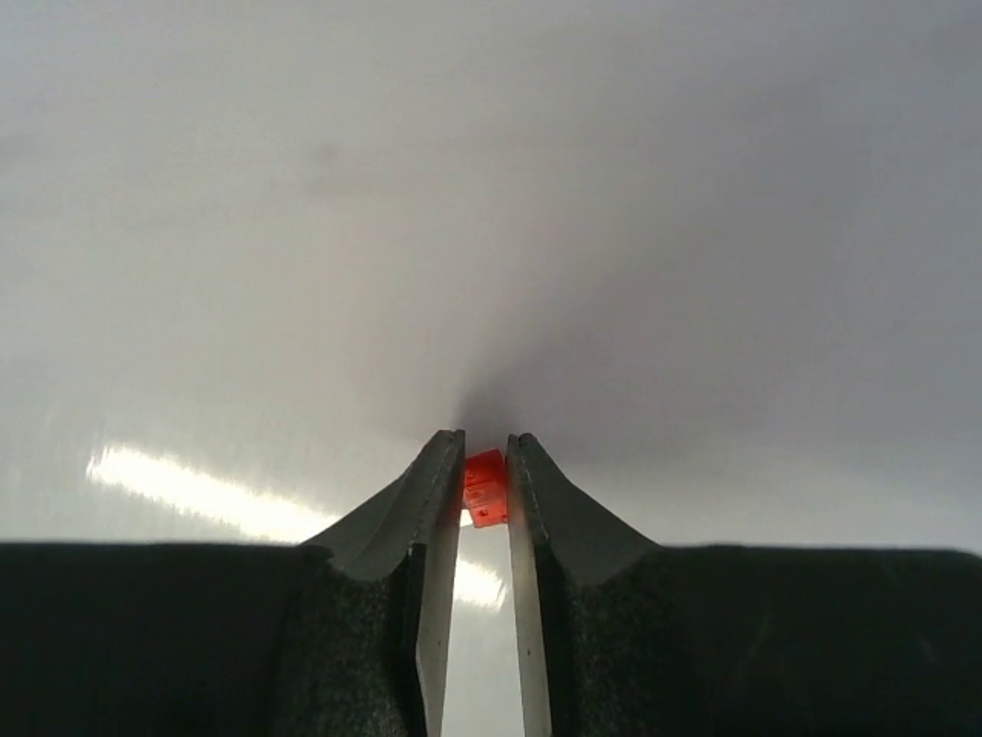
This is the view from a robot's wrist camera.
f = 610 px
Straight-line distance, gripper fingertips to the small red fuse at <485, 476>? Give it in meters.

It's 0.009 meters.

